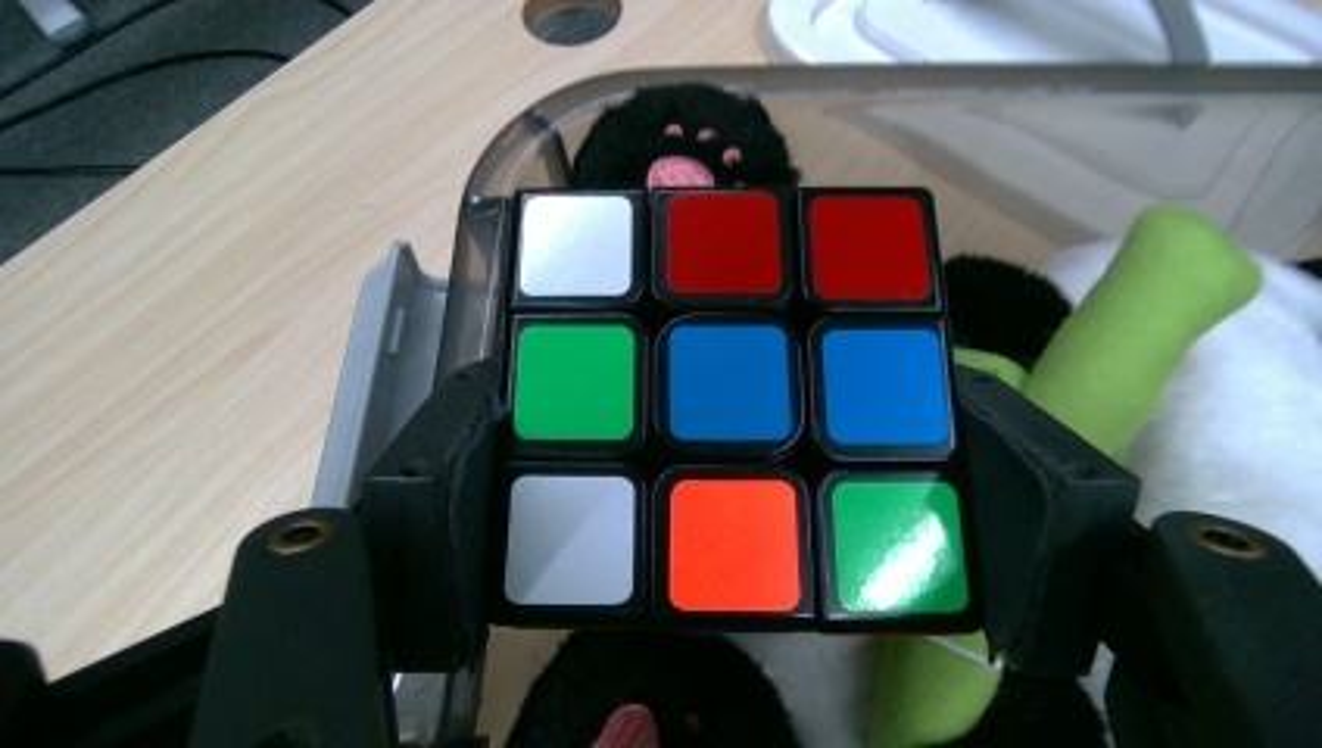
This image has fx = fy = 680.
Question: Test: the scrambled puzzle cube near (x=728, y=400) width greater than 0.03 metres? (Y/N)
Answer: Y

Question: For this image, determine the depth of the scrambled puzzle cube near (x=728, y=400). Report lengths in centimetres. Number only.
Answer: 8.8

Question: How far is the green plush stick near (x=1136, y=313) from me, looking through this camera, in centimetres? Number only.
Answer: 10.8

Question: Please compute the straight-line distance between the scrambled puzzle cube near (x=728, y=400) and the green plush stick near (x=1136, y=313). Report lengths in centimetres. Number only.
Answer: 7.2

